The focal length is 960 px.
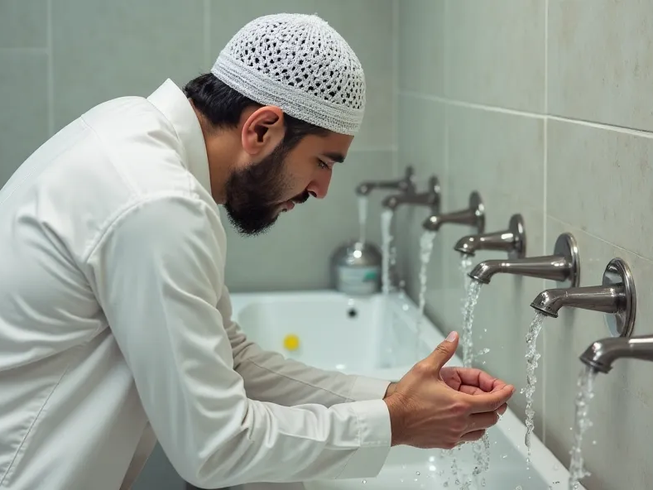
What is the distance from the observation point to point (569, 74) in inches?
55.1

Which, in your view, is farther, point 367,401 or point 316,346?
point 316,346

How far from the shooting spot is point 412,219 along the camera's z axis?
2.57m

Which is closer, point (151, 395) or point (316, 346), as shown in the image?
point (151, 395)

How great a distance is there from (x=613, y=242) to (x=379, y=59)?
5.31ft

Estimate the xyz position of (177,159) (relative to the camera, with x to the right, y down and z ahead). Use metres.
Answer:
(-0.19, -0.11, 1.24)

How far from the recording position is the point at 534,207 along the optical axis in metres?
1.57

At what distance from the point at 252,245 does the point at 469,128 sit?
3.28 ft

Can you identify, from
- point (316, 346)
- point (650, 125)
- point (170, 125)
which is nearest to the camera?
point (650, 125)

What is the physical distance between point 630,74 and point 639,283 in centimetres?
26

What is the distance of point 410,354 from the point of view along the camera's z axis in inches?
88.2

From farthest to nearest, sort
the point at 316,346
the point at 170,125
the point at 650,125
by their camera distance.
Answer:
the point at 316,346 > the point at 170,125 > the point at 650,125

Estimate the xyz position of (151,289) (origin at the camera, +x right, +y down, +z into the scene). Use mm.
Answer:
(-208, 53, 1143)

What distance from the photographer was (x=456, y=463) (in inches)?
64.7

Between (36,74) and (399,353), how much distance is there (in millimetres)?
1269

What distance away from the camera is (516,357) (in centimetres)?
169

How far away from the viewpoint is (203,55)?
270cm

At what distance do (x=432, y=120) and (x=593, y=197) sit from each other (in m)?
1.03

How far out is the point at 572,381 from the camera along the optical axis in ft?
4.62

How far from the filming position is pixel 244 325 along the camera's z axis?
8.41ft

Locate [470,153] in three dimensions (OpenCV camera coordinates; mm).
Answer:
(294, -187, 1951)

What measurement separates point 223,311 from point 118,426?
385 mm
